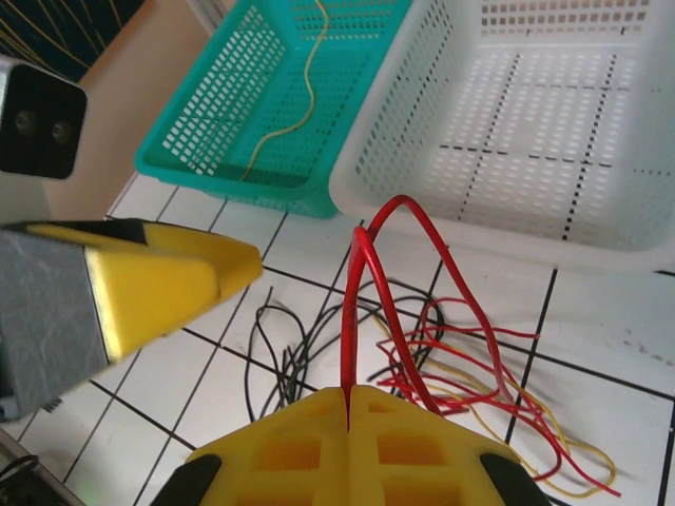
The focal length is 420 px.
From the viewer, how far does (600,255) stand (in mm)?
264

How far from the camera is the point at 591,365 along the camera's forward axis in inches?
12.99

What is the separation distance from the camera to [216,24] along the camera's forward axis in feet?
2.56

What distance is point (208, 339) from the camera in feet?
1.53

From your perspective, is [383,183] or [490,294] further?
[383,183]

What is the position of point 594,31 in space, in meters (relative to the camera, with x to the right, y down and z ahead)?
(0.282, -0.248, 0.452)

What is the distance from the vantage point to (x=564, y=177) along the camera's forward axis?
40.3 cm

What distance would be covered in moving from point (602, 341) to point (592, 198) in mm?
134

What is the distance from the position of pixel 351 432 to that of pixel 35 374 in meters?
0.10

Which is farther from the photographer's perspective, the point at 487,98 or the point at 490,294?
the point at 487,98

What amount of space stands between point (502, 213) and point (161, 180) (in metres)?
0.36

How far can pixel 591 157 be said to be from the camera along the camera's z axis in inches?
15.87

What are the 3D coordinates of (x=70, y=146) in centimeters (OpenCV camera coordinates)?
(-12.1, -5.0, 18.7)

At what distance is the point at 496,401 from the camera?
33.7 centimetres

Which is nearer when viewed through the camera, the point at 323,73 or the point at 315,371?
the point at 315,371

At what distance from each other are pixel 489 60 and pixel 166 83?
0.54 m

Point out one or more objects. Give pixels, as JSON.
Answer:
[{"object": "red strand", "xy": [353, 316]}]

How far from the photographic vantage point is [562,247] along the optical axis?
274 mm
